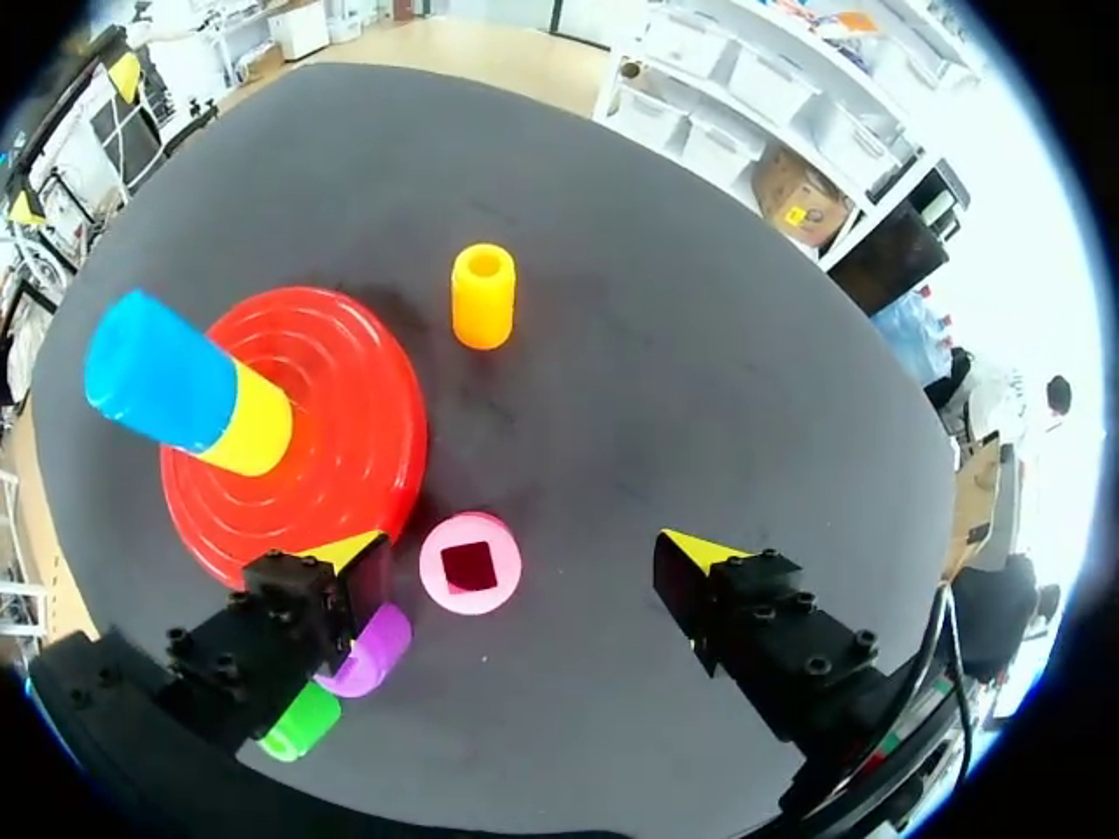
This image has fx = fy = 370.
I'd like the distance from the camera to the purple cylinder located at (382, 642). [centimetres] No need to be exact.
Its depth is about 11 cm.

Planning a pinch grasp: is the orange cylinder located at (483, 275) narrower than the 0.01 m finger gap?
No.

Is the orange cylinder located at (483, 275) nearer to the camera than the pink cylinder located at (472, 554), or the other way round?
I'd say the pink cylinder.

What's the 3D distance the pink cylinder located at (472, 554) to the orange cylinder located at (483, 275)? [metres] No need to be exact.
It's about 0.12 m.

